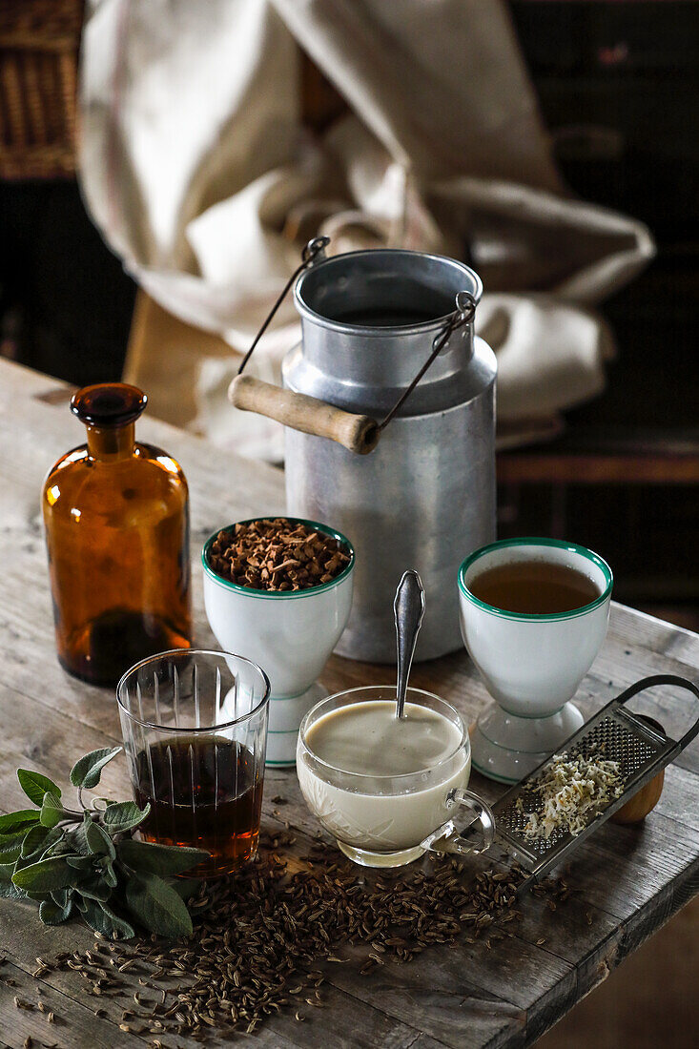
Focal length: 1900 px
Need the bigger of the amber glass bottle and the white ceramic bowl with green rim seen at [281, 635]. Answer: the amber glass bottle
Can you estimate how wide the wooden handle grip on milk can seen at [304, 413] actually is? Answer: around 0.8 in
Which object, the wooden handle grip on milk can seen at [304, 413] or the glass tumbler, has the longer longest side? Answer: the glass tumbler
Quick one: is the aluminum milk can seen at [414, 443] under 3.3 in wide? (Y/N) Answer: N
Tell me the width of the glass tumbler in the real world. Answer: around 2.8 in
I need the length of the aluminum milk can seen at [414, 443]. Answer: around 9.3 in
Is the amber glass bottle's width bigger than 5 in? (Y/N) Answer: N
